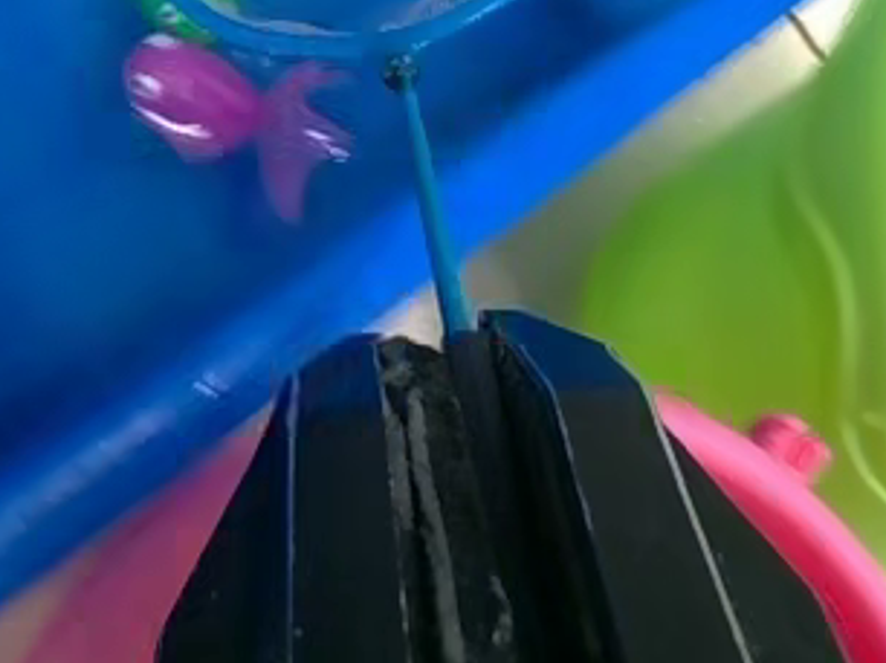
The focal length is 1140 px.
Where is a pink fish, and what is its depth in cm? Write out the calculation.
Pixel: (183, 88)
Opposite edges: (144, 42), (336, 161)
Span in pixels = sqrt((336 - 144)^2 + (161 - 42)^2) = 226 px
Actual span: about 3.8 cm
Distance from the camera = focal length * actual span / span in pixels = 1140 * 3.8 / 226 = 19.2 cm
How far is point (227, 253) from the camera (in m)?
0.191
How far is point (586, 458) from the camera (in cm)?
6.8
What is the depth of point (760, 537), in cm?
6.5
